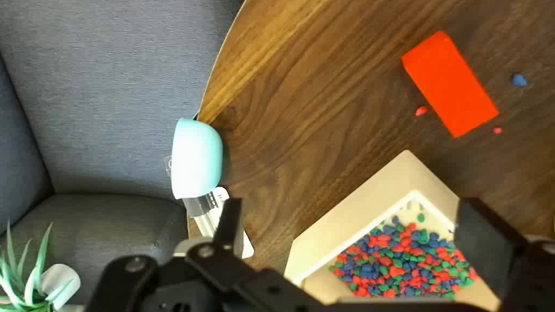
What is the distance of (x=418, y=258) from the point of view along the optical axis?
0.339 meters

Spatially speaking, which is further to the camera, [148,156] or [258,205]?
[148,156]

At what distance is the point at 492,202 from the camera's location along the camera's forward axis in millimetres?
309

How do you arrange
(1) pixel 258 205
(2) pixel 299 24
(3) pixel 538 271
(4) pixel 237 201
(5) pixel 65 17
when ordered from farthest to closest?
(5) pixel 65 17 → (1) pixel 258 205 → (2) pixel 299 24 → (4) pixel 237 201 → (3) pixel 538 271

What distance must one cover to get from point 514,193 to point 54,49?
3.206 feet

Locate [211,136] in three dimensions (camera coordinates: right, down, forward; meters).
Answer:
(-0.051, -0.015, 0.306)

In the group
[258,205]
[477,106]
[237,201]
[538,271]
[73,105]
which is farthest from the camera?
[73,105]

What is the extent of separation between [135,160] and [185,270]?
990 mm

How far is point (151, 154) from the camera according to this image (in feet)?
3.350

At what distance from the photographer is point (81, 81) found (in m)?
0.953

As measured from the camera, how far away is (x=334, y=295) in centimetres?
35.4

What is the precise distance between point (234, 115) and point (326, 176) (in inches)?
3.58

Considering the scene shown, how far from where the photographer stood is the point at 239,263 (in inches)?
4.33

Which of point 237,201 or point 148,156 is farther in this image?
point 148,156

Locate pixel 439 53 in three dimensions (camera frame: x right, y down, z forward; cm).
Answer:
(9.7, -6.1, 23.8)

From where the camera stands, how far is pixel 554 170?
11.33 inches

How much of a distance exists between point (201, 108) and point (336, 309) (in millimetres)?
261

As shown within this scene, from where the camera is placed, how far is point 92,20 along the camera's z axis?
2.871 feet

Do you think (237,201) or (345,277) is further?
(345,277)

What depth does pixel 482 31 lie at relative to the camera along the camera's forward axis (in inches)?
10.15

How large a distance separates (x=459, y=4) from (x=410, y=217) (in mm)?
165

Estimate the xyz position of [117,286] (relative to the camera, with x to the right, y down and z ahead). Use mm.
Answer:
(-40, 33, 99)

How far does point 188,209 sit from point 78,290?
0.915 meters
